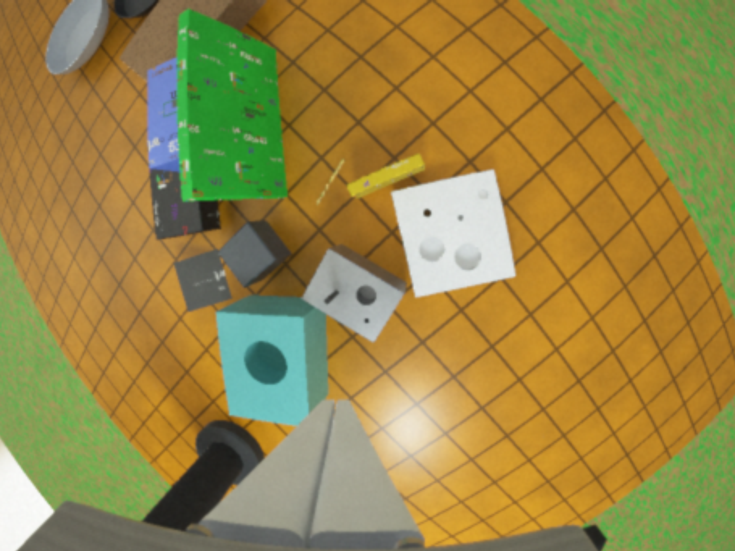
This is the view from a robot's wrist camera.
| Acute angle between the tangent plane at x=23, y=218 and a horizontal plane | 0 degrees |
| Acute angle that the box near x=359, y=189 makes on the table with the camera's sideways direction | 24 degrees |
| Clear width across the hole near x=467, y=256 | 2.3 centimetres |
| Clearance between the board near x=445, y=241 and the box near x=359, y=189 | 0.8 centimetres |
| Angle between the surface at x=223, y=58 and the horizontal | 76 degrees |
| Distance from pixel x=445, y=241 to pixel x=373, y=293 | 7.4 centimetres |
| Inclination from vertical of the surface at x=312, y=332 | 0 degrees |
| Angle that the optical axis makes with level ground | 77 degrees |
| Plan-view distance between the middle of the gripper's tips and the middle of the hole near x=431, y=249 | 5.4 centimetres |
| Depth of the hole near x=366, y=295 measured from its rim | 2.1 centimetres |
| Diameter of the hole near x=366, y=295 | 1.6 centimetres |
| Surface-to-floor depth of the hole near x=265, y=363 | 3.1 centimetres |
